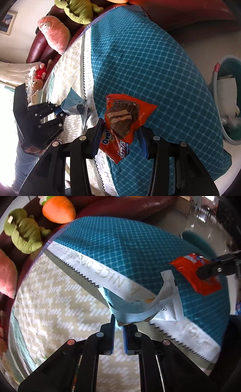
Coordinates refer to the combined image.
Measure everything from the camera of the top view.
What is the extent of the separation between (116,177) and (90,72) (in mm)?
275

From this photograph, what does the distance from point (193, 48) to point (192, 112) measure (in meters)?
0.717

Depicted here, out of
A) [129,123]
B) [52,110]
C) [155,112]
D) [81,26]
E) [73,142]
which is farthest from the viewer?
[81,26]

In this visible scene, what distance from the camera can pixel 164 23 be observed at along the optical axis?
300 mm

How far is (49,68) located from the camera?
2.736ft

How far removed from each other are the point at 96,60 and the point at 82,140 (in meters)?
0.221

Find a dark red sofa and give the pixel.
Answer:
(40, 46)

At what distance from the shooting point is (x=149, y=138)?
77mm

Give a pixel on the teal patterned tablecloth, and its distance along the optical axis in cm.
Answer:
(143, 59), 16.7 cm

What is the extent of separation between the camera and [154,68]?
154 millimetres

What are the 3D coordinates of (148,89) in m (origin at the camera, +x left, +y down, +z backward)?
(-0.048, -0.015, -0.152)

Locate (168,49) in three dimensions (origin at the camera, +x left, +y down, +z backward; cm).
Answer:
(-9.1, -9.1, -14.3)

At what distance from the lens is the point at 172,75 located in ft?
0.438

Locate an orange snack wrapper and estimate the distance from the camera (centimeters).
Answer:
(122, 119), 9.9 centimeters

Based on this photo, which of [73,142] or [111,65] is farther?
[111,65]

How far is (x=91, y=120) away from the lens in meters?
0.209

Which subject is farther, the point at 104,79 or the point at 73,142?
the point at 104,79

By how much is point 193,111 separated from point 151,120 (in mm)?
70

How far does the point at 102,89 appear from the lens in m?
0.206

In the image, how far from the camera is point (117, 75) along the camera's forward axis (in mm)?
193
